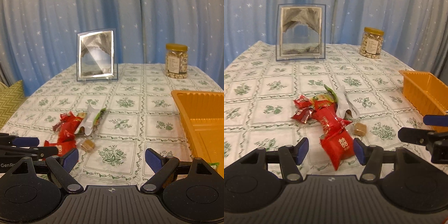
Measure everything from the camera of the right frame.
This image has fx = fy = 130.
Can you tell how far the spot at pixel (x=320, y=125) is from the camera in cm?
22.7
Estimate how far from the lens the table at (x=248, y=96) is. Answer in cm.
25.2
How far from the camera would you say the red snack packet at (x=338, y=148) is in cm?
16.6
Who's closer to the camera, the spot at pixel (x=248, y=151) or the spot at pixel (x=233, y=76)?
spot at pixel (x=248, y=151)
